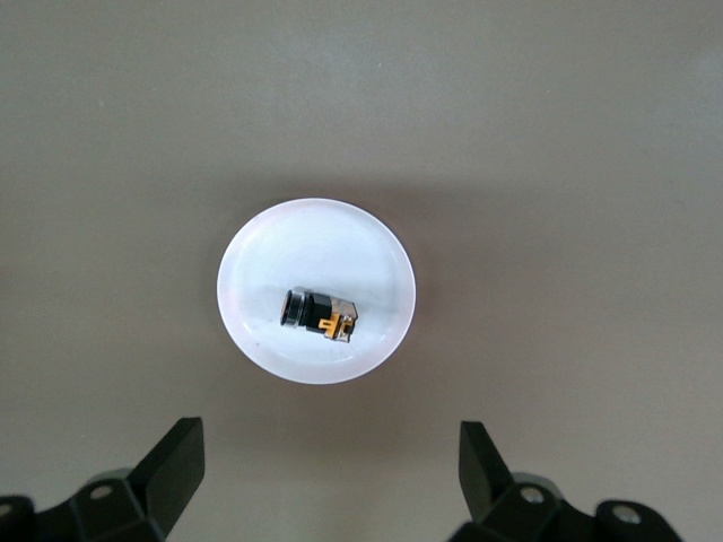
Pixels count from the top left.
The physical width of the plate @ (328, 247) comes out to 18 cm.
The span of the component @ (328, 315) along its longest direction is 7 cm.
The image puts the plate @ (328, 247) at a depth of 41 cm.
